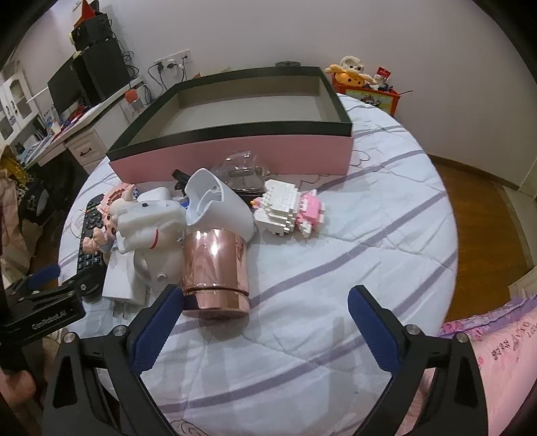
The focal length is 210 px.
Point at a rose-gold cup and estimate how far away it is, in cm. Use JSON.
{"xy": [215, 279], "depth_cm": 11.6}
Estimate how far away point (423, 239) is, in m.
0.14
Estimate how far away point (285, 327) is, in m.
0.12
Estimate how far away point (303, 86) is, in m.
0.30
